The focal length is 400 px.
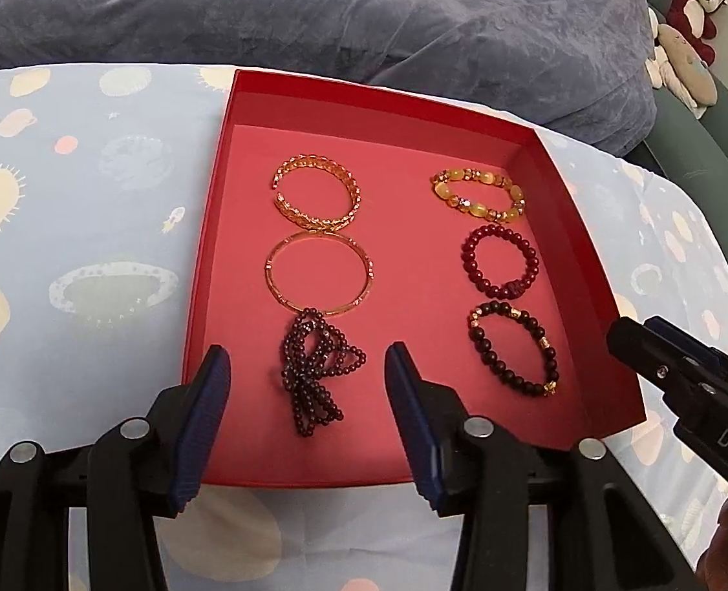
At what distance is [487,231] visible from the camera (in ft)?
0.905

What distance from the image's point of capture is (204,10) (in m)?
0.519

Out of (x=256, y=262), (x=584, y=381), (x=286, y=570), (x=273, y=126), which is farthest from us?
(x=273, y=126)

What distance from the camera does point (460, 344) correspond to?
9.06 inches

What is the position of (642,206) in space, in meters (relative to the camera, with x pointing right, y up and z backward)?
(0.355, 0.096, -0.402)

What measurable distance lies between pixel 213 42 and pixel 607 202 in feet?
2.201

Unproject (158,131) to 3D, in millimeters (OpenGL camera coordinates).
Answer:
(-144, 115, -238)

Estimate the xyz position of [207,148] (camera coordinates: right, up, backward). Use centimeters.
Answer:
(-10.5, 10.0, -24.3)

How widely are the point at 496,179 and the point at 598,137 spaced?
89.0cm

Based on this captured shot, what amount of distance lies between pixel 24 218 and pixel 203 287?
140 millimetres

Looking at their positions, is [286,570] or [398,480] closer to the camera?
[286,570]

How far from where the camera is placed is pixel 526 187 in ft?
0.997

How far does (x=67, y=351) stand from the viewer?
0.512 feet

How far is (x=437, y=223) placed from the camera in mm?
271

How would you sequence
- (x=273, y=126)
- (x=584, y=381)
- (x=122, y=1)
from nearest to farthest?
(x=584, y=381), (x=273, y=126), (x=122, y=1)

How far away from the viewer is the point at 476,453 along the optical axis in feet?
0.258

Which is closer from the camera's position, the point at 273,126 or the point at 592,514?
the point at 592,514

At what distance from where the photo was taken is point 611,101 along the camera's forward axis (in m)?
0.838

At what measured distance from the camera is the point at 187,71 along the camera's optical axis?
27.7 cm

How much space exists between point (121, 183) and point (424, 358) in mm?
213

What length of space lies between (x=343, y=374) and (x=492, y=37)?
2.698 feet

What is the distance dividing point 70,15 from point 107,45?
0.106m

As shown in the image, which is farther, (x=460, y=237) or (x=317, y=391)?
(x=460, y=237)
